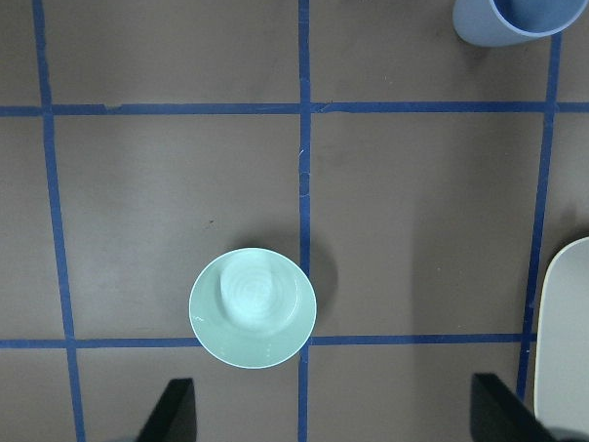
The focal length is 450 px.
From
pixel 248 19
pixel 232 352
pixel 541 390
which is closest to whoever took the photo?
pixel 248 19

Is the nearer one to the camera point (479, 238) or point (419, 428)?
point (479, 238)

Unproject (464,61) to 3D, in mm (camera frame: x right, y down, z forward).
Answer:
(161, -150, 428)

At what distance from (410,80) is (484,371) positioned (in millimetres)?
316

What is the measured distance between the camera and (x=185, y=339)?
47.8cm

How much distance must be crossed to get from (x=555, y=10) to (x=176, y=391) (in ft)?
1.290

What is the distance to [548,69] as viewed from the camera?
0.431m

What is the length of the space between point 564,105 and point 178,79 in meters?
0.371

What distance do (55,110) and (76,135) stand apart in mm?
29

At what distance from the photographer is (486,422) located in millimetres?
133

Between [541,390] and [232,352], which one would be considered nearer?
[232,352]

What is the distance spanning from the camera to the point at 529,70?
430 millimetres

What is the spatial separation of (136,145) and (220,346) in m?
0.212

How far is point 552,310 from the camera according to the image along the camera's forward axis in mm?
468

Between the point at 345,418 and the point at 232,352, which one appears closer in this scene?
the point at 232,352

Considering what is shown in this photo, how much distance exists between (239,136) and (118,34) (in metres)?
0.143

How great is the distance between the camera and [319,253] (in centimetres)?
46.2

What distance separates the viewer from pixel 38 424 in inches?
19.48

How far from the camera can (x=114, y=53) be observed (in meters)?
0.423

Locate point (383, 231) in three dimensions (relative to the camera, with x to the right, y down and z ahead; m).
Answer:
(0.090, 0.011, 0.458)

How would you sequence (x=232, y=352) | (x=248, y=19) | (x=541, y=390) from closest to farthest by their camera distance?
(x=248, y=19), (x=232, y=352), (x=541, y=390)

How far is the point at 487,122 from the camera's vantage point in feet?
1.440

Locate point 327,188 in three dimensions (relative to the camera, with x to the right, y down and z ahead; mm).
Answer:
(32, -32, 449)
